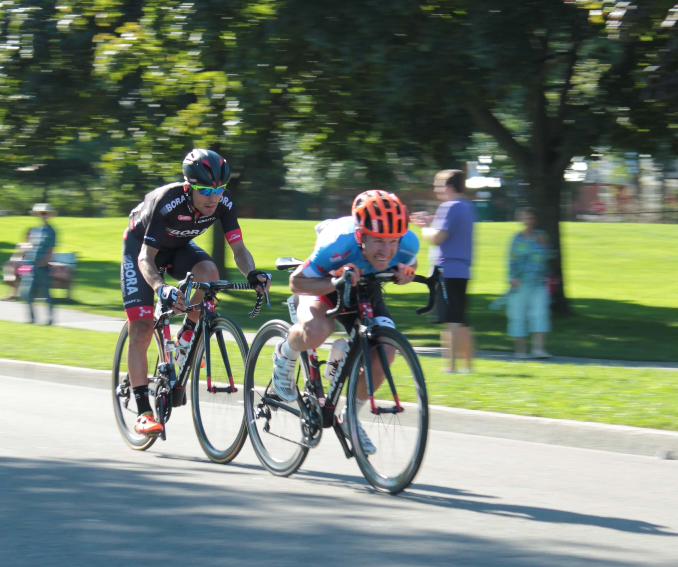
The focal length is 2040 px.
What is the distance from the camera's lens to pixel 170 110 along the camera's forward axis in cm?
3781

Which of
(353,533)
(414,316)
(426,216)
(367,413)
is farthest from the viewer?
(414,316)

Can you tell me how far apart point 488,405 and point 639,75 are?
15352 millimetres

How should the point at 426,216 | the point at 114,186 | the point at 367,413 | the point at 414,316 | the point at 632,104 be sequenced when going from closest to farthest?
the point at 367,413
the point at 426,216
the point at 632,104
the point at 414,316
the point at 114,186

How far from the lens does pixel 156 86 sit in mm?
34406

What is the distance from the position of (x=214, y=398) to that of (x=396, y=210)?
8.88 ft

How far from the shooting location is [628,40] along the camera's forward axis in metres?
26.6

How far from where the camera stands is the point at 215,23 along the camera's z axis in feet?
95.5

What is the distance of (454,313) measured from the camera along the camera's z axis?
2053 cm

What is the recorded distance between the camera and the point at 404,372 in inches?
428

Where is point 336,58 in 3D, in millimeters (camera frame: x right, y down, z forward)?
(-35, -3116, 28297)

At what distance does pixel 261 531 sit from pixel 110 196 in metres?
40.8

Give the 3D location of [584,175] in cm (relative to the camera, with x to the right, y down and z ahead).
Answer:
(934, -413, 7775)

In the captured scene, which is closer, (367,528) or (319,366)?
(367,528)

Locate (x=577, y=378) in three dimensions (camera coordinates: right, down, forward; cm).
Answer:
(227, 91, 1941)

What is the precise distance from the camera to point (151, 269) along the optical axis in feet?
40.7

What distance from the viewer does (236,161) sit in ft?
137

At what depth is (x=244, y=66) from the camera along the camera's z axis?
29.0 meters

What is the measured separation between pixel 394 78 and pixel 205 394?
561 inches

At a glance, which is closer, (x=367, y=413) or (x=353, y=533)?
(x=353, y=533)

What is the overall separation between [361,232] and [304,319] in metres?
0.95

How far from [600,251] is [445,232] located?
50834mm

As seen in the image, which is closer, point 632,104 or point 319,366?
point 319,366
